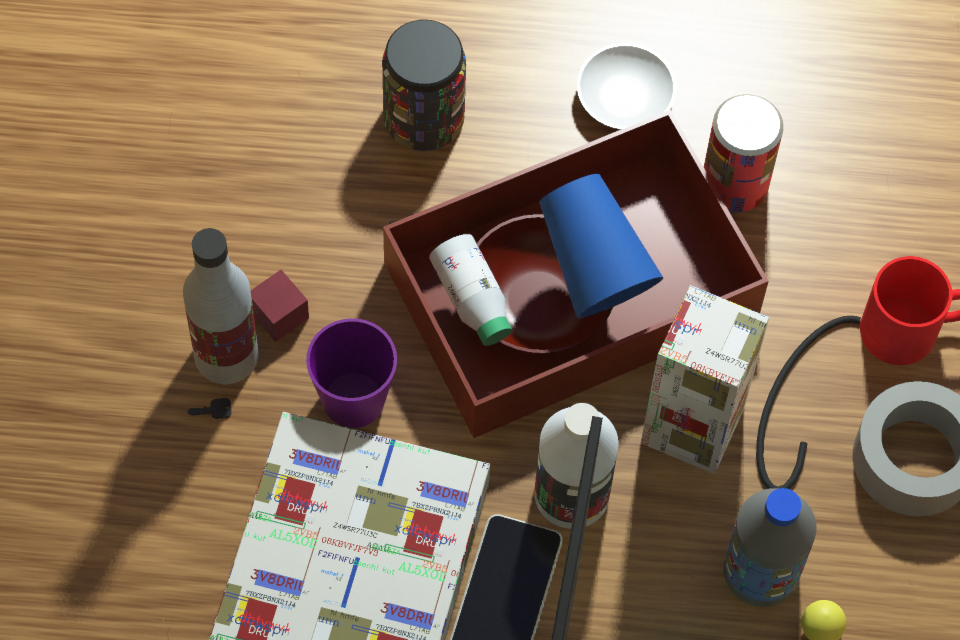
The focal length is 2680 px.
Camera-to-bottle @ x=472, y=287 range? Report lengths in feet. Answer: 8.0
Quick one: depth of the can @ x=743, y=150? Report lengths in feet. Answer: 8.1
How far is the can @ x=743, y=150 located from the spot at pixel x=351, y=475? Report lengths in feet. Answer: 1.5
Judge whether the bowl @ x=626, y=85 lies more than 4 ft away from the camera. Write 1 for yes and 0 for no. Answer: 1
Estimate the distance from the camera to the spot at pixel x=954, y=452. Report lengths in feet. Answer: 8.1
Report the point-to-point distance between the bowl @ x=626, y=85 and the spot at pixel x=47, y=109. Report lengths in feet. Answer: 1.9
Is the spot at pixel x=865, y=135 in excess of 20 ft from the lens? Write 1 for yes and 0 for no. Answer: 0
